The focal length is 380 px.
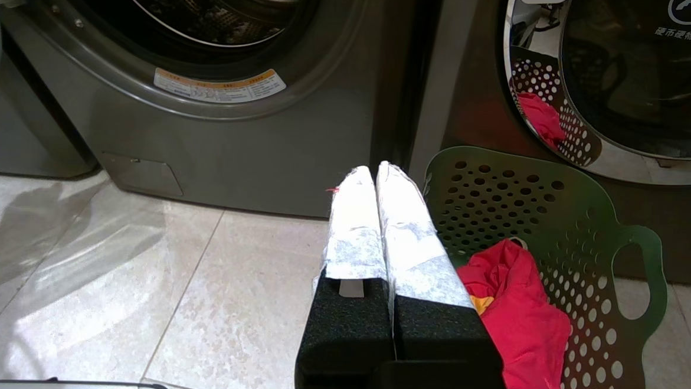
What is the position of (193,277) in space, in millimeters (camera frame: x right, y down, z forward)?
(-338, 183, 835)

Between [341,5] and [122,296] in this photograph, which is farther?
[122,296]

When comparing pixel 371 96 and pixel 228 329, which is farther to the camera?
pixel 228 329

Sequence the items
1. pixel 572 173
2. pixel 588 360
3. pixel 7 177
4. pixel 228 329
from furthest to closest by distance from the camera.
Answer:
pixel 7 177
pixel 228 329
pixel 572 173
pixel 588 360

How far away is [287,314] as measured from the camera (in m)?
0.788

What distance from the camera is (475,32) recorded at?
50.3cm

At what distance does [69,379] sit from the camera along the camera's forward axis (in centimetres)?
70.1

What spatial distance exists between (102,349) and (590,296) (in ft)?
2.845

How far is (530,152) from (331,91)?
1.127 ft

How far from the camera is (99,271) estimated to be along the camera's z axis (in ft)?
2.757

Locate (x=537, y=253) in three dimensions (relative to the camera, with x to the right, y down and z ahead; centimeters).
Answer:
(37.4, 11.5, 74.6)

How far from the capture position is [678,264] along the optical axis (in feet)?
2.587

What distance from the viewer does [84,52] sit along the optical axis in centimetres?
67.2

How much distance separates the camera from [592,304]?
548 millimetres

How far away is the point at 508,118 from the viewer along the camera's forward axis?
0.583 meters

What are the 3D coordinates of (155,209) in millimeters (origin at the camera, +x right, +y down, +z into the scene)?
(-480, 38, 950)

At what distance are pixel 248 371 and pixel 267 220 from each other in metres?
0.350

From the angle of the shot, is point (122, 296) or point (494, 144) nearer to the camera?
point (494, 144)

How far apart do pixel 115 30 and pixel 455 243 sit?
0.768 metres

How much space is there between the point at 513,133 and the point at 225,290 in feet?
2.114

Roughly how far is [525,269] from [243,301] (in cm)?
55.4

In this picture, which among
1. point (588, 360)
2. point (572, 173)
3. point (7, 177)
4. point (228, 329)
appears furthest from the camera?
point (7, 177)

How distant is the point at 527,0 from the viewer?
0.453 meters
